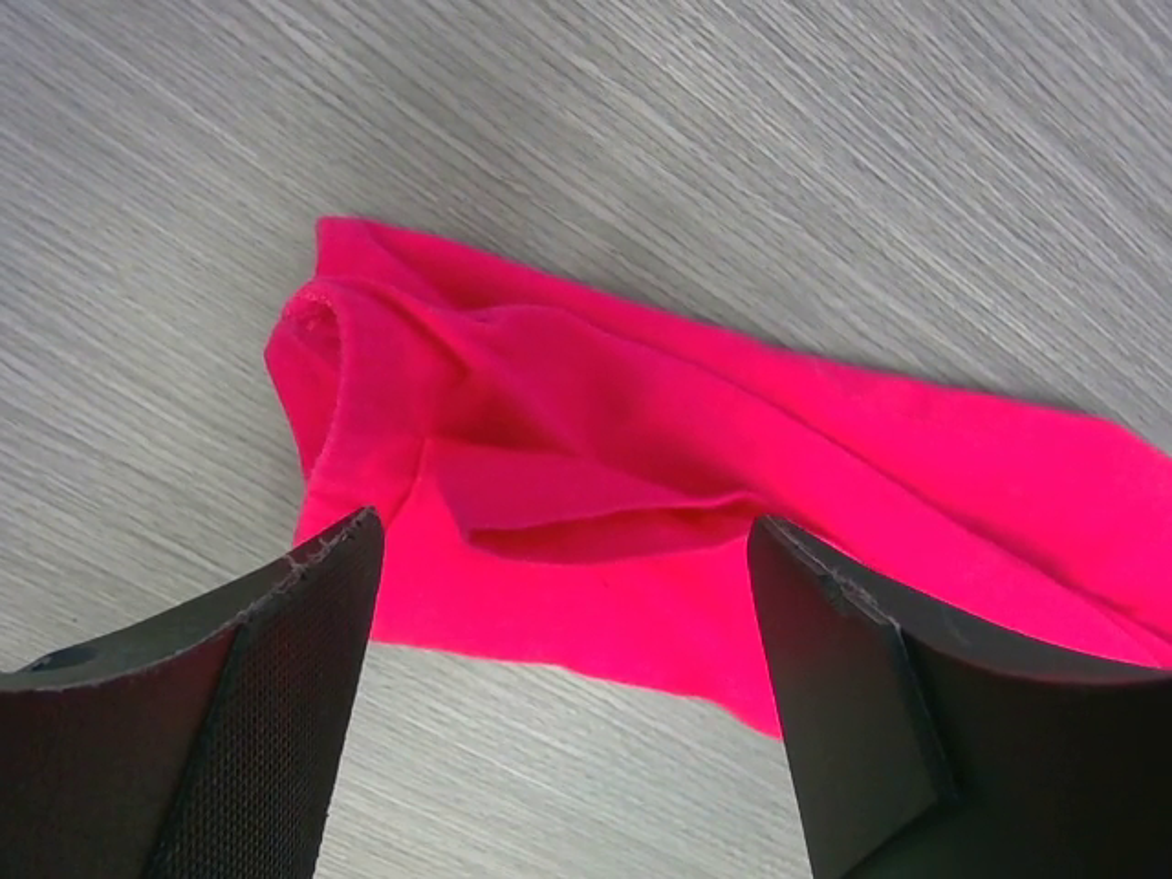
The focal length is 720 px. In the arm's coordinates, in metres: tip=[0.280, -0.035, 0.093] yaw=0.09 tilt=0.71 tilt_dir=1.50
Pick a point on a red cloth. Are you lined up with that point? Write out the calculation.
Red cloth: at (568, 449)
Where the gripper would land if it went straight down: (549, 479)
Offset right in the image ≈ 0.007 m
Offset up in the image ≈ 0.006 m
Image right, in the arm's axes = (cos(yaw), sin(yaw)) = (cos(0.09), sin(0.09)) = (0.996, 0.090)
Image up, in the arm's axes = (-sin(yaw), cos(yaw)) = (-0.090, 0.996)
Move = offset right × image right + offset up × image up = 0.007 × (0.996, 0.090) + 0.006 × (-0.090, 0.996) = (0.006, 0.007) m
Target = tip + move = (0.280, -0.035) + (0.006, 0.007) = (0.286, -0.028) m
Distance to move = √(0.006² + 0.007²) = 0.009 m
Lined up (within 0.02 m)? 0.009 < 0.02, so yes
